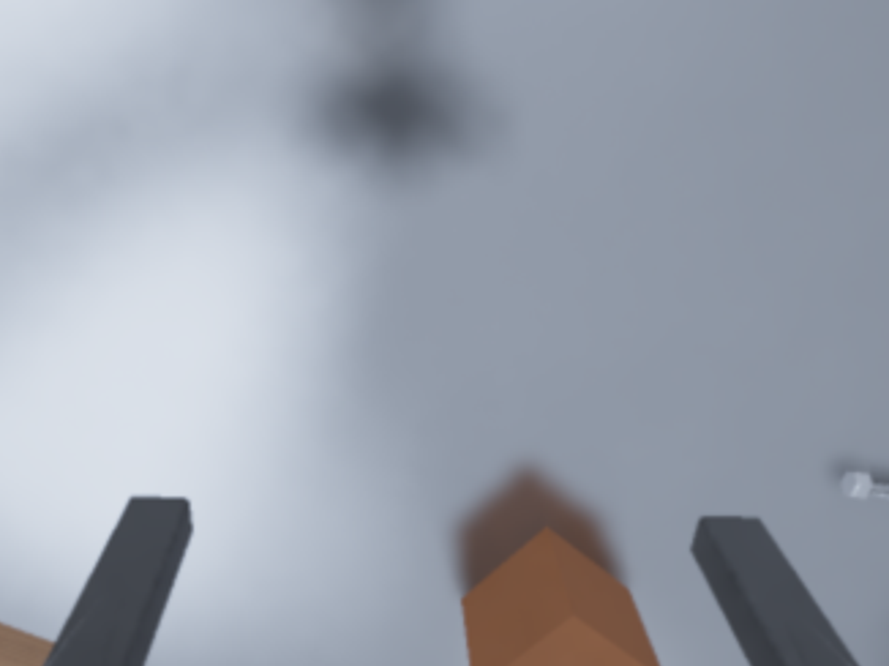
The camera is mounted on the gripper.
- Is the bolt located at the right of the gripper, in this picture?
(a) No
(b) Yes
- (b)
- Is the cube located at the right of the gripper, in this picture?
(a) Yes
(b) No
- (a)
- Is pixel (x=186, y=34) located at the right of the gripper, in this picture?
(a) No
(b) Yes
- (a)
